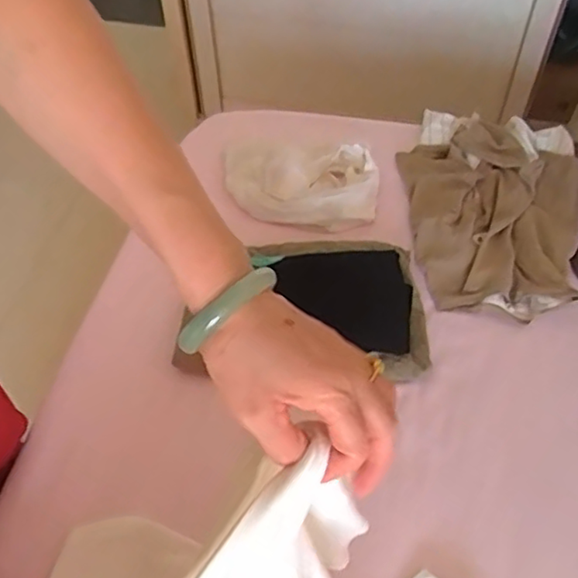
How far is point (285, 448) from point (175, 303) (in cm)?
51.0

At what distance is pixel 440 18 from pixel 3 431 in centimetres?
118.1

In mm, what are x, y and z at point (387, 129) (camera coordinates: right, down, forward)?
(163, -266, 1023)

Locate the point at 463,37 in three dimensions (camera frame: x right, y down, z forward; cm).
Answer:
(38.2, -55.0, 133.4)

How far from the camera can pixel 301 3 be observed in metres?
1.415

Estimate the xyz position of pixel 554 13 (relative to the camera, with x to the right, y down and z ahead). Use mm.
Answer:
(497, -516, 1139)

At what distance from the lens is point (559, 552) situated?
598mm

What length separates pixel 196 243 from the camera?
13.10 inches

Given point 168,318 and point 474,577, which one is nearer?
point 474,577

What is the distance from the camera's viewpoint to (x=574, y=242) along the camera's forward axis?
0.817 m

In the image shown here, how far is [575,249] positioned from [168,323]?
54.9cm

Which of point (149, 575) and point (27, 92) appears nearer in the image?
point (27, 92)

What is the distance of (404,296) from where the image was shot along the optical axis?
766 mm

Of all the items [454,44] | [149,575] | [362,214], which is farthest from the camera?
[454,44]

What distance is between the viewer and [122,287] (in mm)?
832

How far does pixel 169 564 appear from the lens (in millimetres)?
590

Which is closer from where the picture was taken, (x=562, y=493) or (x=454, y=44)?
(x=562, y=493)

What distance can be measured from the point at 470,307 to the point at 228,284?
50.7 centimetres

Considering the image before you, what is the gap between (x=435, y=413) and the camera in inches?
27.37

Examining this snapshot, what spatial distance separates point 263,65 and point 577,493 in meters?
1.195

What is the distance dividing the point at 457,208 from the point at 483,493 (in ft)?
1.307

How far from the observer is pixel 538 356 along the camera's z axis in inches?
29.24

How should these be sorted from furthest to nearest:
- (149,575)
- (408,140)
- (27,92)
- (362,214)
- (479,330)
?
(408,140) > (362,214) > (479,330) > (149,575) > (27,92)
